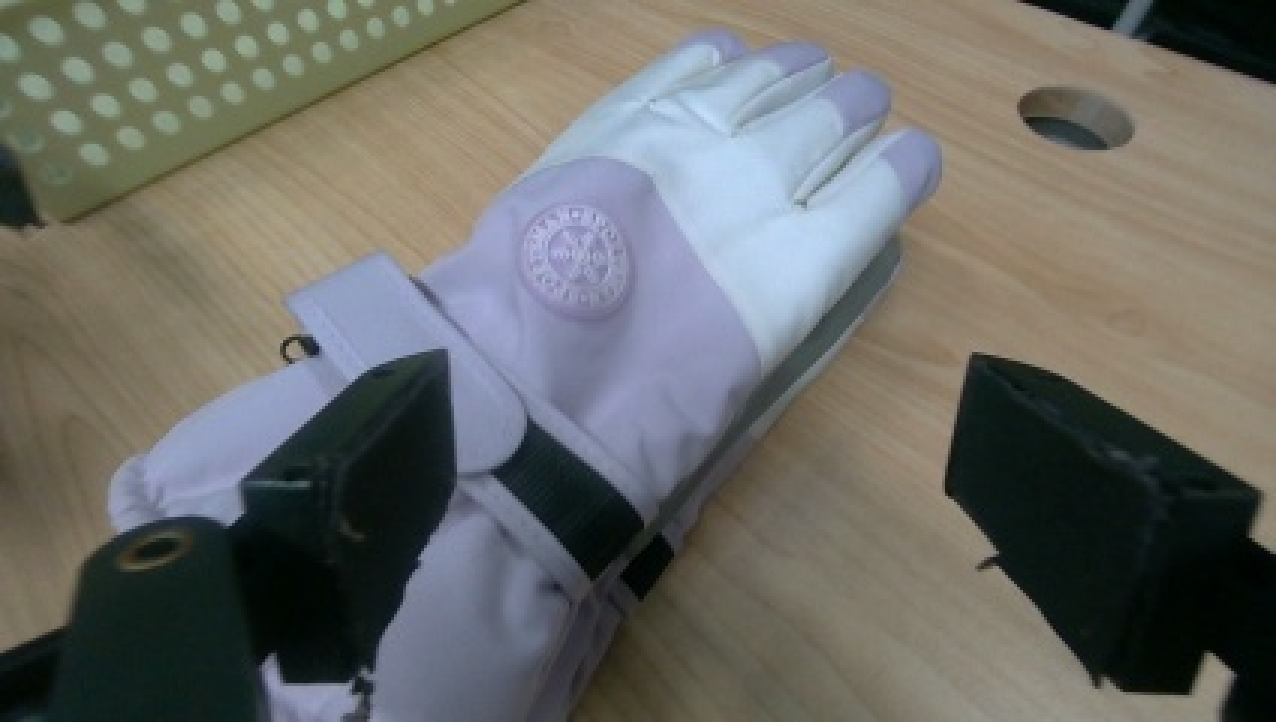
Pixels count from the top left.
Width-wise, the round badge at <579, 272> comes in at 0.025 m.
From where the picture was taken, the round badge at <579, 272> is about 0.154 m away.
